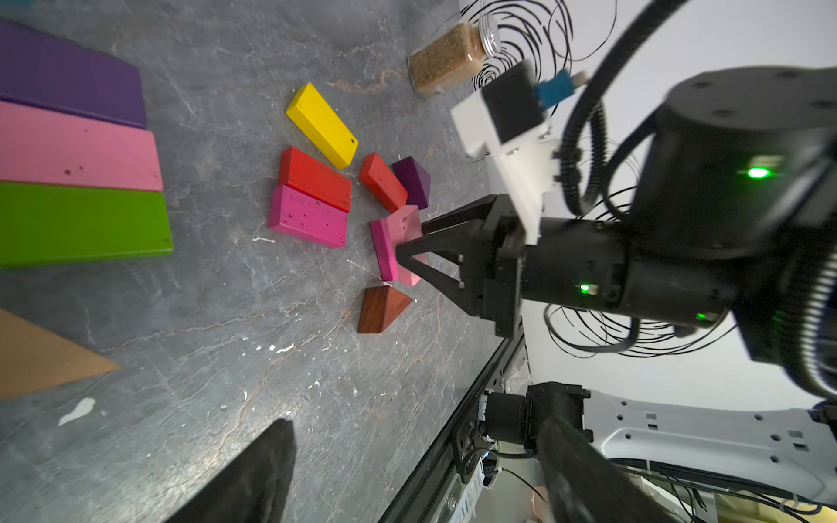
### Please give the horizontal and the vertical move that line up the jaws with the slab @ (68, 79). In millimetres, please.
Left: 150 mm, then up: 98 mm

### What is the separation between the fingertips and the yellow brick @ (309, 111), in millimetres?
231 mm

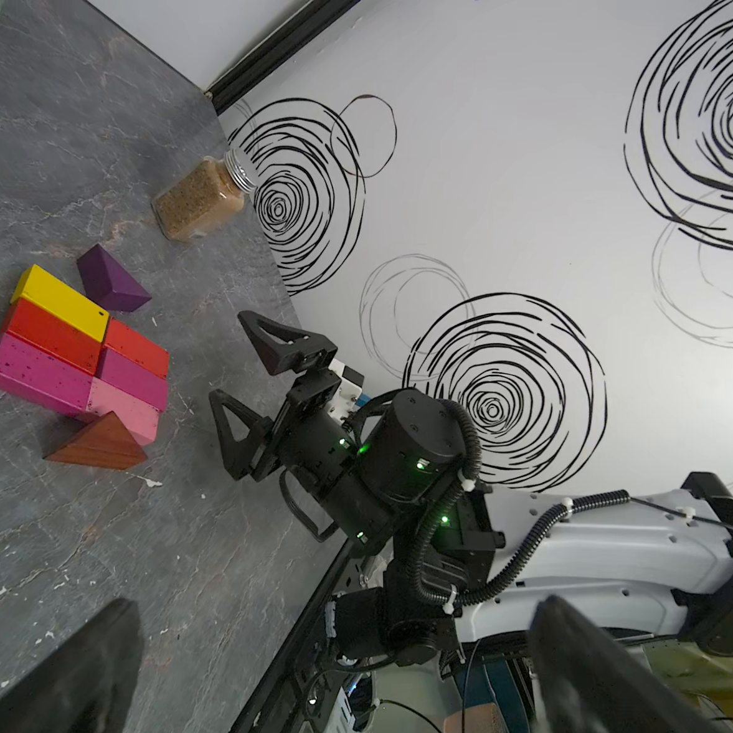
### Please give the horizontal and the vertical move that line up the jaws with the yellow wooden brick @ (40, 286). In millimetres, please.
Left: 207 mm, then up: 8 mm

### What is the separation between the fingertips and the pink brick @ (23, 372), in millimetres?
265 mm

